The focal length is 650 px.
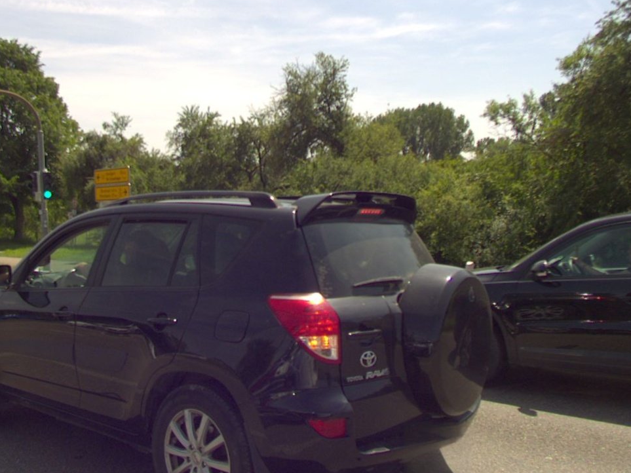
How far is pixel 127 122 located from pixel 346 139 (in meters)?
17.8

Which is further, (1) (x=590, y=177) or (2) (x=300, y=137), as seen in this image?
(2) (x=300, y=137)

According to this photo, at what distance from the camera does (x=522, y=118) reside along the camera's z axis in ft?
65.3

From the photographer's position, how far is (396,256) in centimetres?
341

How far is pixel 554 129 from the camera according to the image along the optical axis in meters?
19.8

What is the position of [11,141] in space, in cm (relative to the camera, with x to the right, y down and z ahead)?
(-2067, -628, 4202)

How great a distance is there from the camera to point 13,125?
45728mm

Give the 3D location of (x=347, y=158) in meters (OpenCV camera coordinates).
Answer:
(1.14, -2.89, 25.14)

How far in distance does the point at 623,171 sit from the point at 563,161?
2175 millimetres

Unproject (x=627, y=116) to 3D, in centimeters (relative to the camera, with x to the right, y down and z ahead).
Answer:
(668, -254, 1534)

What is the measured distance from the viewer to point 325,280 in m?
3.01

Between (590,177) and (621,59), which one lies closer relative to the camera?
(621,59)

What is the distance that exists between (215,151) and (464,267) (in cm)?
2475

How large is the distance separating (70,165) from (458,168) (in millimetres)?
22752

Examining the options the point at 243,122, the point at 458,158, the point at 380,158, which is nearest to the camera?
the point at 458,158

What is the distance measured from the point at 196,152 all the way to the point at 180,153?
323 centimetres

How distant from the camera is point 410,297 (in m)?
3.30

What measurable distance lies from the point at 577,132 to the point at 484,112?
2.52 m

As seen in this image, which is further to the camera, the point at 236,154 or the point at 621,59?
the point at 236,154

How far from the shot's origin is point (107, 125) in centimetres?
3716

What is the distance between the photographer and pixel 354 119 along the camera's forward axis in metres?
26.9

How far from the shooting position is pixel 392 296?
10.6 ft

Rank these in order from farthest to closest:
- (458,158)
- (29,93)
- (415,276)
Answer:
(29,93), (458,158), (415,276)
